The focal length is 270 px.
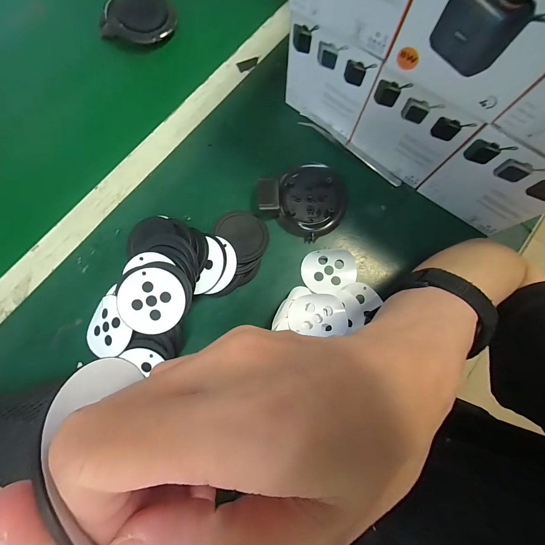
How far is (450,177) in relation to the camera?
0.28 metres

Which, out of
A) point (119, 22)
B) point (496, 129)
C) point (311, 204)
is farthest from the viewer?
point (119, 22)

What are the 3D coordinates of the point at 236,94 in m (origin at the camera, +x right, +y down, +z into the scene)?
(-0.045, -0.226, 0.344)

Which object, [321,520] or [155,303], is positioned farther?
[155,303]

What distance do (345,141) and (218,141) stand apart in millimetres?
157

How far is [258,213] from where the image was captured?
30.7cm

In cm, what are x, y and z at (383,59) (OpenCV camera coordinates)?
(9.4, -17.9, 22.8)

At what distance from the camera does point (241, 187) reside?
0.32 meters

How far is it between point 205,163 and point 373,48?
0.668 ft

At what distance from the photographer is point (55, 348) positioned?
27.9 centimetres

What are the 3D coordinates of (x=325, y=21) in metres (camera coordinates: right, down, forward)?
(0.045, -0.214, 0.231)

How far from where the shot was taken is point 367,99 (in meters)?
0.27

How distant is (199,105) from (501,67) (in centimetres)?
30.2

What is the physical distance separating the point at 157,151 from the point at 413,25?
0.905 ft

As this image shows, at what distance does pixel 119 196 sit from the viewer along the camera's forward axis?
315 mm

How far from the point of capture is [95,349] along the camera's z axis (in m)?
0.27

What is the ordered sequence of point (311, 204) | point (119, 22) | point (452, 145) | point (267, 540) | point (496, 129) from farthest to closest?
point (119, 22)
point (311, 204)
point (452, 145)
point (496, 129)
point (267, 540)

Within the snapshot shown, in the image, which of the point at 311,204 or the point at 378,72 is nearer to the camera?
the point at 378,72

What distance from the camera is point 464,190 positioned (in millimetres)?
282

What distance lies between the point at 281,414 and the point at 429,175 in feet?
1.06

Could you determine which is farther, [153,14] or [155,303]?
[153,14]

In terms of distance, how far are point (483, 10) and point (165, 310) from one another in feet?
1.04

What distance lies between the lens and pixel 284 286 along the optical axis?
0.30 metres
